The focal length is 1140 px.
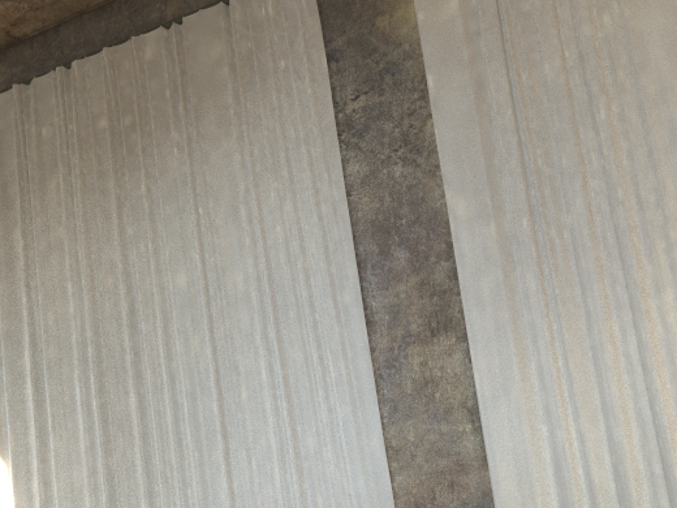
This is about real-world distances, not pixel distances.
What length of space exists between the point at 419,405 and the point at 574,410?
1434 millimetres

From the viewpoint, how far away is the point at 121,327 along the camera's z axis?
39.1 ft

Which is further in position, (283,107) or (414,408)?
(283,107)

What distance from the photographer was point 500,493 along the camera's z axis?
9909 millimetres

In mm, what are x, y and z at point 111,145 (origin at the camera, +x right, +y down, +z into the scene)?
(-2464, -1167, 12679)

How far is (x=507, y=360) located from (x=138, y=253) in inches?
162

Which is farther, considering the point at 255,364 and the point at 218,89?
the point at 218,89

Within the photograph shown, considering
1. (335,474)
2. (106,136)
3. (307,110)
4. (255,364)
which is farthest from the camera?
(106,136)

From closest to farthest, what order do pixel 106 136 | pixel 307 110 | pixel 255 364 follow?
pixel 255 364 < pixel 307 110 < pixel 106 136

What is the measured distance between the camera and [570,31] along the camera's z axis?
1122 cm

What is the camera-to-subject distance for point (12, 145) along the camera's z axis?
13230 mm

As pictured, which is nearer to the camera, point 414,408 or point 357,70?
point 414,408

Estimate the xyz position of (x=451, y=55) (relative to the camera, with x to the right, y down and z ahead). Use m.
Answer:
(1.04, -1.82, 11.55)

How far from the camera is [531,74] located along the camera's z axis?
1119cm

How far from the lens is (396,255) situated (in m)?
11.2

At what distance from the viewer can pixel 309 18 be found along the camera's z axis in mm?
12270

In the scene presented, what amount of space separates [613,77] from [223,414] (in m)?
4.67

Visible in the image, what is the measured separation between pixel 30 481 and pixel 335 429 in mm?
3457

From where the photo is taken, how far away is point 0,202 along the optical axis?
1302cm

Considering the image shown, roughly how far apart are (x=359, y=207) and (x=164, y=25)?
10.7 feet

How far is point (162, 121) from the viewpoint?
12.5m

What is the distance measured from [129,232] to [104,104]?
1546mm

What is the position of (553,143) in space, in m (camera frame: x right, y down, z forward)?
(1.91, -0.94, 10.90)
